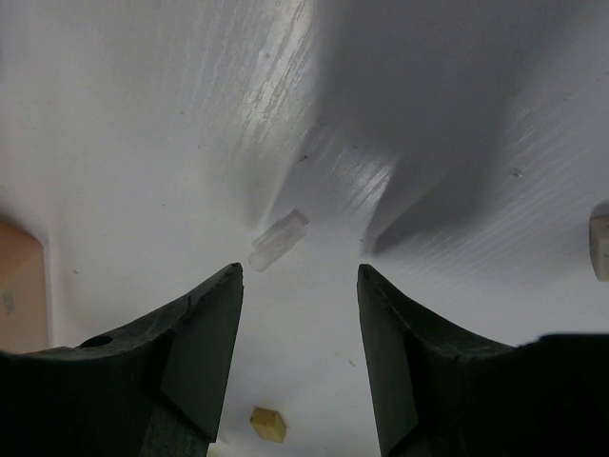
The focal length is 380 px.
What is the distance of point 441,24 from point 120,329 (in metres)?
0.108

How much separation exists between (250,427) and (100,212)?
25.2 cm

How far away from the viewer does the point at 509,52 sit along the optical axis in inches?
3.70

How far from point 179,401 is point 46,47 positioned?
0.128 metres

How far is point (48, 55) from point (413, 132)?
0.130 meters

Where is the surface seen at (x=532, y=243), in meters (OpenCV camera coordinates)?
(0.077, 0.006, 0.129)

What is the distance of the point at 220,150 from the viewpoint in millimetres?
139

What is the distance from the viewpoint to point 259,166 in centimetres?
13.9

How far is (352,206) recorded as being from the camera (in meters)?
0.140

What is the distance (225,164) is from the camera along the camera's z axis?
14.3 centimetres

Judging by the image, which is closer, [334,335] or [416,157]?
[416,157]

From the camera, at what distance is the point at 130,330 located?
8.4 centimetres

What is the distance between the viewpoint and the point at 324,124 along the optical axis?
0.121 m

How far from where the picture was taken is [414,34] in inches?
3.82

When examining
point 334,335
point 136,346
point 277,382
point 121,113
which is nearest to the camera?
point 136,346

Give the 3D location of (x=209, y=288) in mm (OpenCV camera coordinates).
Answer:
(-31, 19, 114)

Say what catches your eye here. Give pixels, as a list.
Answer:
- small clear cap (278, 241)
